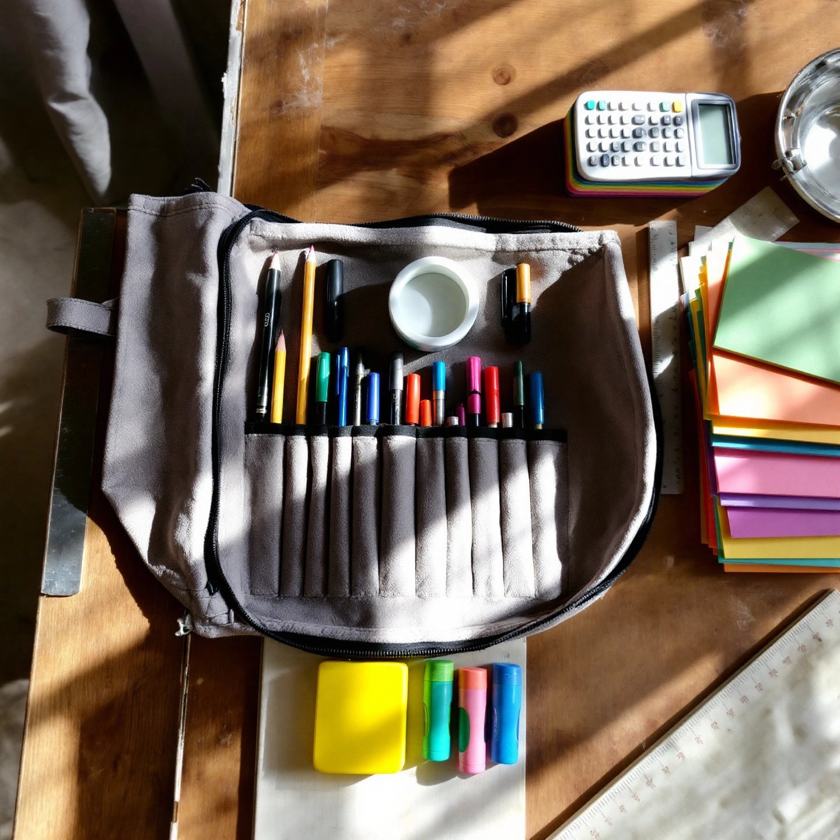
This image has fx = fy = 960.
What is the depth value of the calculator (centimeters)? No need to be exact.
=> 79
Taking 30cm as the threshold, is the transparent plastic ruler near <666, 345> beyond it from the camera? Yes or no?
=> Yes
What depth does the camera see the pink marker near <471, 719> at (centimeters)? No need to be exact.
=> 73
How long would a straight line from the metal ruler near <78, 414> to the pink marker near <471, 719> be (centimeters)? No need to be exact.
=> 38
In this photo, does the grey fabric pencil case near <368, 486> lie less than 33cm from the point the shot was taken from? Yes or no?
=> No
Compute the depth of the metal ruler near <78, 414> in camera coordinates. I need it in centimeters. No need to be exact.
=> 75
